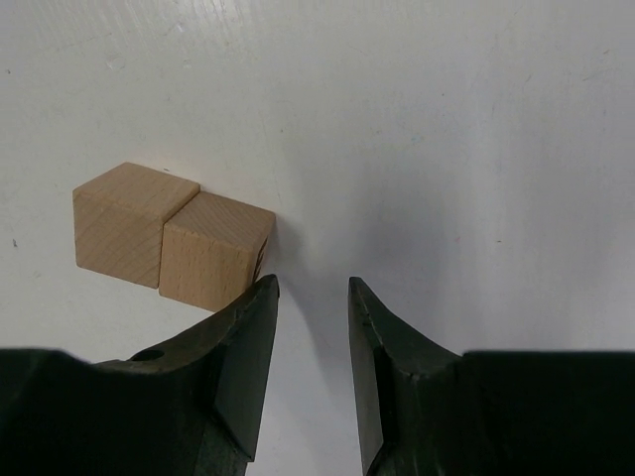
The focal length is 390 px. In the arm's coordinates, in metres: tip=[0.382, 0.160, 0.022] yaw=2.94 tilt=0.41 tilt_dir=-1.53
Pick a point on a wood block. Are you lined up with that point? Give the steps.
Wood block: at (122, 208)
Going straight down, the gripper lands at: (314, 271)
Gap right in the picture: about -0.056 m
Gap up in the picture: about 0.038 m
Picture right, in the arm's axes = (cos(yaw), sin(yaw)) = (cos(2.94), sin(2.94)) = (-0.980, 0.200)
Picture up, in the arm's axes = (-sin(yaw), cos(yaw)) = (-0.200, -0.980)
Move = gap right * picture right + gap up * picture up = -0.056 * (-0.980, 0.200) + 0.038 * (-0.200, -0.980) = (0.047, -0.048) m
New position = tip + move = (0.382, 0.160) + (0.047, -0.048) = (0.429, 0.112) m
Distance to move = sqrt(0.047^2 + (-0.048)^2) = 0.067 m
Lined up (within 0.02 m)? 0.067 >= 0.02, so no
